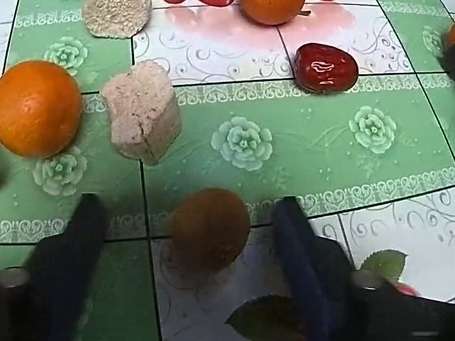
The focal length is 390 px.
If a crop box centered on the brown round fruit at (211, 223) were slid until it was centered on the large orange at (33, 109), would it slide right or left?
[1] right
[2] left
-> [2]
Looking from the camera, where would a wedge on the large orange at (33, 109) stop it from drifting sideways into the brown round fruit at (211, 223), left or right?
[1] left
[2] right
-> [2]
